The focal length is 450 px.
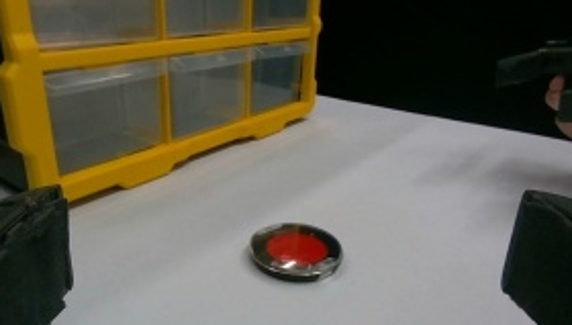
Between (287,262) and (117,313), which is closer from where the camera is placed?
(117,313)

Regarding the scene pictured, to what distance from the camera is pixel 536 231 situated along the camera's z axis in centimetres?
8.4

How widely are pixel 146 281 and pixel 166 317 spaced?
0.037 meters

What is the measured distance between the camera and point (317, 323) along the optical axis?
0.238m

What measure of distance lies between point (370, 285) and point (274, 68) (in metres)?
0.331

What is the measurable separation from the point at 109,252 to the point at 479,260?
25.1cm

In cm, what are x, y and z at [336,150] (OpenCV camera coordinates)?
(5.5, -1.3, 50.9)

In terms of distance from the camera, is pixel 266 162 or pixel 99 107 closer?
pixel 99 107

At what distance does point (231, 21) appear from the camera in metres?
0.464

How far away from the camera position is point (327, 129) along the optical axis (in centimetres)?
58.0

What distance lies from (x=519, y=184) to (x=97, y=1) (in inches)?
16.14

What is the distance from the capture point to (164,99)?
40.4 centimetres

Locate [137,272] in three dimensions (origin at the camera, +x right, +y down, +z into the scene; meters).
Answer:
(-0.093, 0.069, 0.267)

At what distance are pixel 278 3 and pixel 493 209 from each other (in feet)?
1.036

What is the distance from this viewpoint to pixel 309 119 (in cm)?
62.3

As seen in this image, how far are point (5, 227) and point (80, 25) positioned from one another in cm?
29.5

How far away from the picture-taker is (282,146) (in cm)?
51.3

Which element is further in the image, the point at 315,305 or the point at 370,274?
the point at 370,274

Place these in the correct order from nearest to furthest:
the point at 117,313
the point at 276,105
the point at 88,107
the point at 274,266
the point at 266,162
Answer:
the point at 117,313
the point at 274,266
the point at 88,107
the point at 266,162
the point at 276,105

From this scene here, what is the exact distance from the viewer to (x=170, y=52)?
0.393 m

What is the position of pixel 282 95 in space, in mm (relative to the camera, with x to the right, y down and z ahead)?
(-6, -85, 574)

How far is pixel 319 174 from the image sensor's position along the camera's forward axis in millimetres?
437

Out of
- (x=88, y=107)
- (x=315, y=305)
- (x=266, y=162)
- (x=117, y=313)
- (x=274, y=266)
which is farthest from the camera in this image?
(x=266, y=162)
